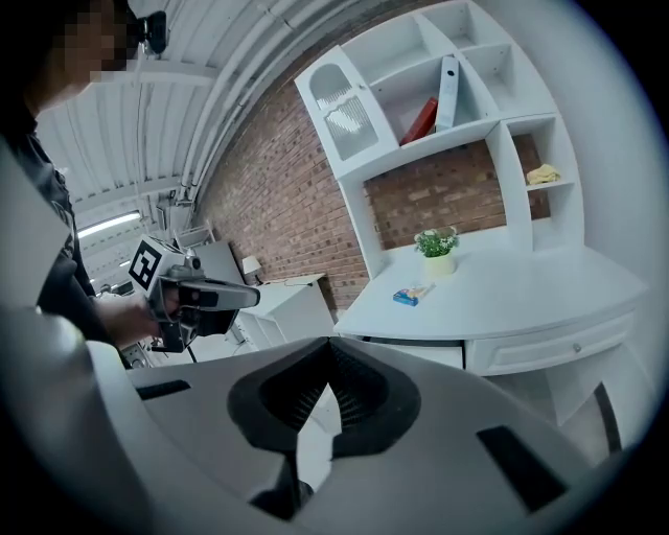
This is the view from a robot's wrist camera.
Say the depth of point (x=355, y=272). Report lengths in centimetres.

about 116.8 centimetres

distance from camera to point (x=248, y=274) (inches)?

about 84.0 inches

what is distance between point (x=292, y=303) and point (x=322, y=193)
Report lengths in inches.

about 31.5 inches

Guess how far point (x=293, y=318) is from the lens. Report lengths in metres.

about 1.007 metres

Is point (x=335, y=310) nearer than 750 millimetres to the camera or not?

no

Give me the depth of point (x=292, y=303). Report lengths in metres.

about 1.017 metres

